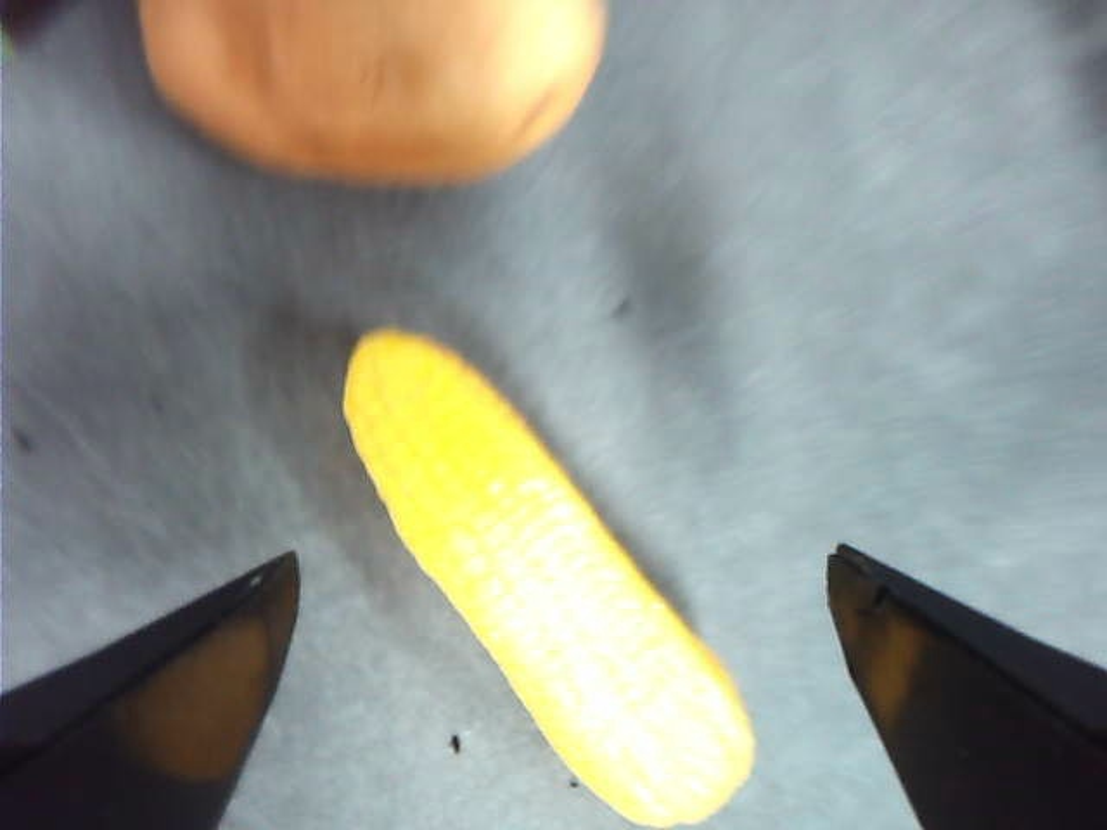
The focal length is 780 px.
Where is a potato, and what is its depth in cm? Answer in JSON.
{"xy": [371, 78], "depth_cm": 15.4}
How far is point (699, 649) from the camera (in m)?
0.185
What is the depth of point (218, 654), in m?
0.104
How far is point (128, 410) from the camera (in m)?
0.186
